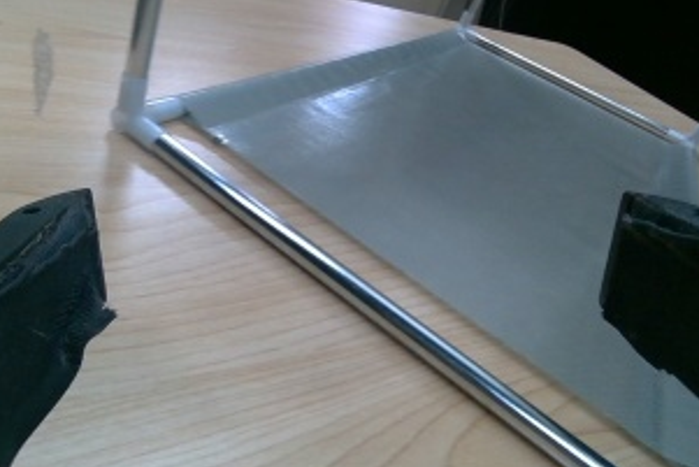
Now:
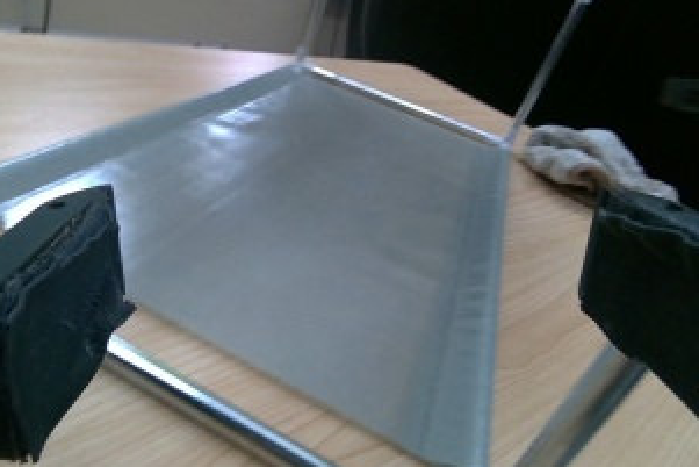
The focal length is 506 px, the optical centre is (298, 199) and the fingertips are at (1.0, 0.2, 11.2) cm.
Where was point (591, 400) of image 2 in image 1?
out of view
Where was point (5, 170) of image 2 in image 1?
[221, 94]
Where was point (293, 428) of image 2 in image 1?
[522, 392]
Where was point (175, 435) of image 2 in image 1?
[410, 375]
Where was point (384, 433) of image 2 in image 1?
[614, 419]
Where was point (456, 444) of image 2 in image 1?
out of view
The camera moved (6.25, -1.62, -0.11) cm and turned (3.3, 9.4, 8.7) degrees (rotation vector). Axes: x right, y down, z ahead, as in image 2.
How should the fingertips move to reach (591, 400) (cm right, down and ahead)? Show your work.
Same point in image 1: out of view, so can't triangulate
Depth ≈ 13.6 cm
Right of the camera = (x − centre x) × depth / focal length = (591 − 298) × 13.6 / 506 = 7.9 cm
Down from the camera = (y − centre y) × depth / focal length = (400 − 199) × 13.6 / 506 = 5.4 cm
From the fingertips = (right, down, depth) − fingertips = (7.9, 5.4, 13.6) − (1.0, 0.2, 11.2) = (6.9, 5.2, 2.4) cm
Between the fingers? no
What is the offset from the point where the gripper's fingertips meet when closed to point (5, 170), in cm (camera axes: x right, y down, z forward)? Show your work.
Same point in image 1: (221, 94)
Lens distortion: small
With the camera's turn undone = (221, 94) rotated by (-3.3, -9.4, -8.7) degrees = (121, 140)
Disparity in x = 121 − 5 = 116 px
Pixels from centre = 121 − 298 = -177 px
Depth = (focal length × move right − pixels from centre × move ahead) / disparity = (506 × 6.25 − (-177) × (-0.11)) / 116 = (3162.5 − 19.47) / 116 = 3143.03 / 116 = 27.1 cm
Right of the camera = (x − centre x) × depth / focal length = (5 − 298) × 27.1 / 506 = -15.7 cm
Down from the camera = (y − centre y) × depth / focal length = (170 − 199) × 27.1 / 506 = -1.6 cm
From the fingertips = (right, down, depth) − fingertips = (-15.7, -1.6, 27.1) − (1.0, 0.2, 11.2) = (-16.7, -1.8, 15.9) cm
Between the fingers? no
